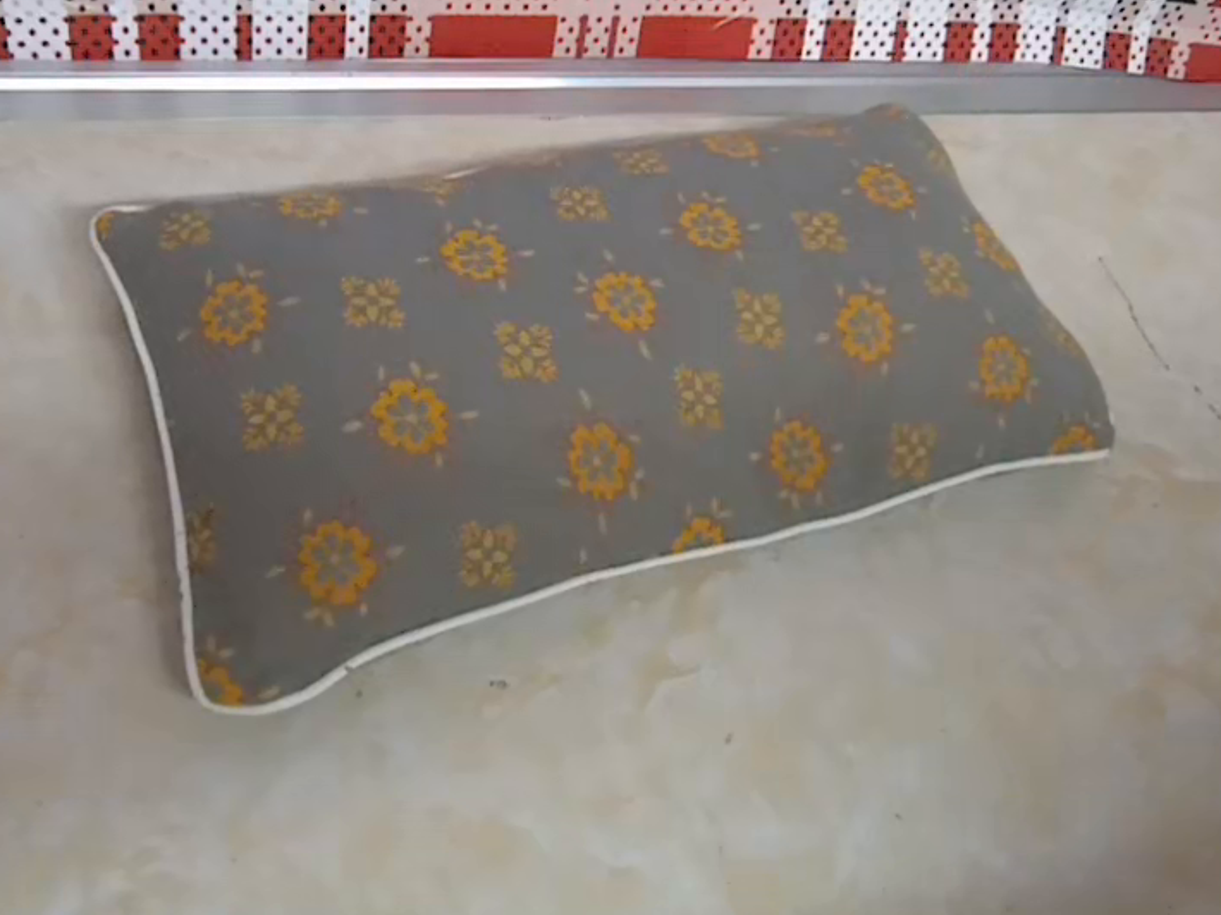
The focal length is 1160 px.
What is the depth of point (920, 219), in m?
0.456
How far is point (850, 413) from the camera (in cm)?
41.7
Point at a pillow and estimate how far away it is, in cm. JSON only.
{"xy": [511, 380], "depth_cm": 37.1}
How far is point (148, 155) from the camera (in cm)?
47.8
